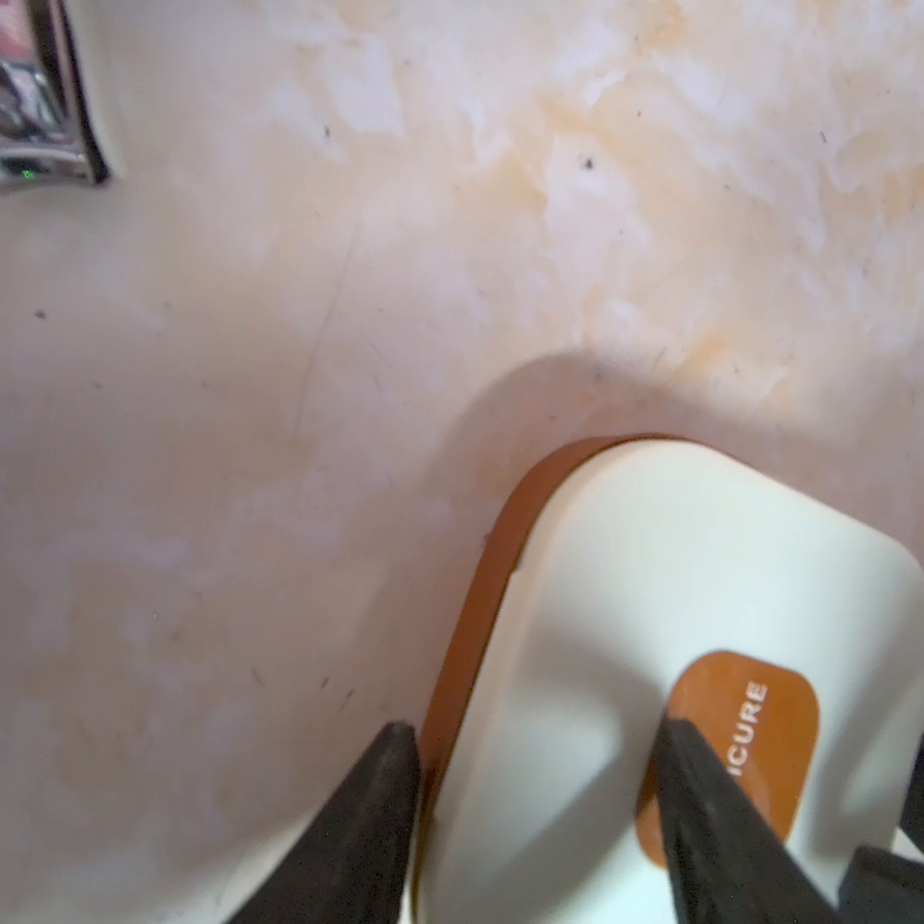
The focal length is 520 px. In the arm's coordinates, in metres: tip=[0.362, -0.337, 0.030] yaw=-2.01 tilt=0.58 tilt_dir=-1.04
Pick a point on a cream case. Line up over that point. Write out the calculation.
Cream case: at (665, 560)
Where the gripper would land: (532, 750)
Gap right in the image ≈ 0.021 m
Gap up in the image ≈ 0.033 m
Image right, in the arm's axes = (cos(yaw), sin(yaw)) = (cos(-2.01), sin(-2.01)) = (-0.425, -0.905)
Image up, in the arm's axes = (-sin(yaw), cos(yaw)) = (0.905, -0.425)
Move = gap right × image right + gap up × image up = 0.021 × (-0.425, -0.905) + 0.033 × (0.905, -0.425) = (0.021, -0.033) m
Target = tip + move = (0.362, -0.337) + (0.021, -0.033) = (0.383, -0.370) m
Distance to move = √(0.021² + (-0.033)²) = 0.039 m
Lined up before the move (within 0.02 m)? 0.039 ≥ 0.02, so no
